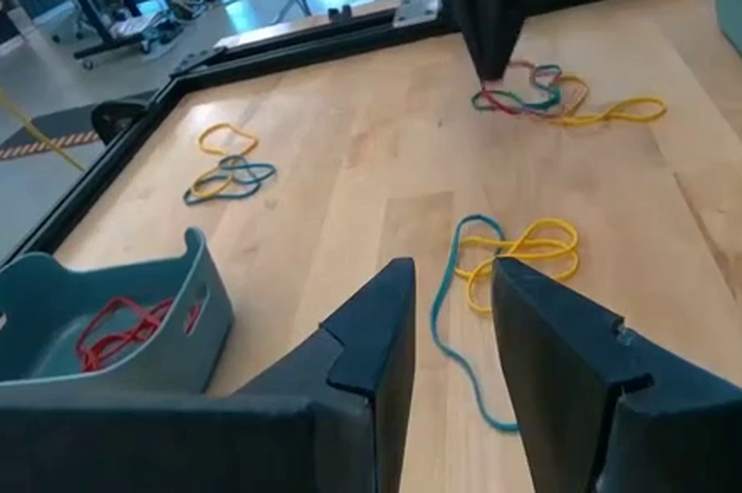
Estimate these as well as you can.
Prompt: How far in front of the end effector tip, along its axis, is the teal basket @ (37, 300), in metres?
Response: Around 0.212 metres

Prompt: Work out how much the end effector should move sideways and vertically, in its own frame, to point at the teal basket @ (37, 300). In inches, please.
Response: Left: 9.9 inches, down: 5.1 inches

